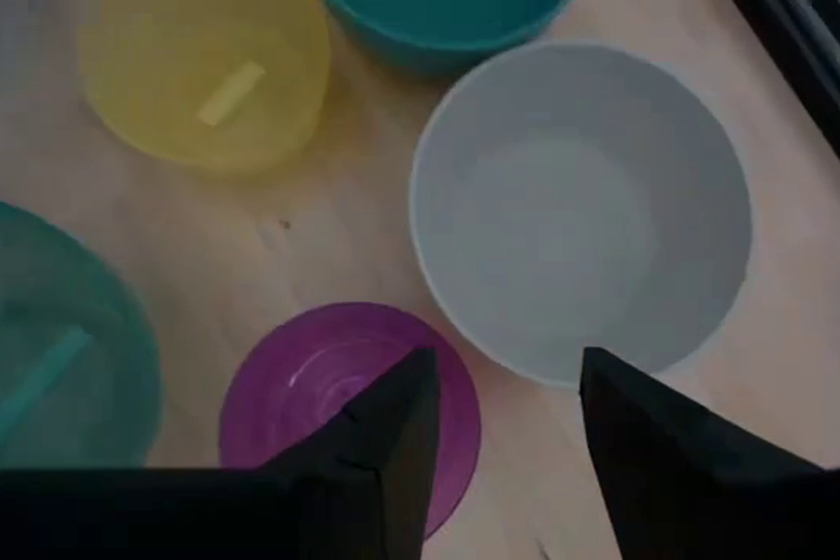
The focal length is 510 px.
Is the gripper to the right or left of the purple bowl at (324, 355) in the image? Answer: right
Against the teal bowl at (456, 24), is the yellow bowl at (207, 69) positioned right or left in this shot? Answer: left
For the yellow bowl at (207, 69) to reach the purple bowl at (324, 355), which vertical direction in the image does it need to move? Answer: down
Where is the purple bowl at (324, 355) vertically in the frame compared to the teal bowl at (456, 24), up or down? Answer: down
